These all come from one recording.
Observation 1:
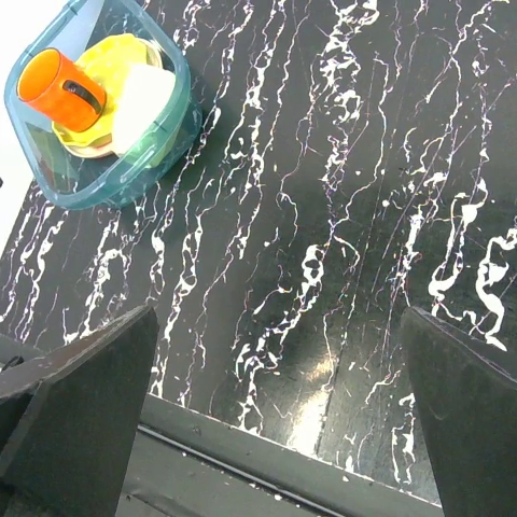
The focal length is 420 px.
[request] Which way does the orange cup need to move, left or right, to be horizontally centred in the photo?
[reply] right
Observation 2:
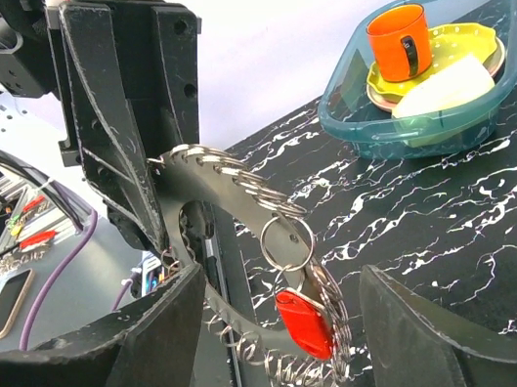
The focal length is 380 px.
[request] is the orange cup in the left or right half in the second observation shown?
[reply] right
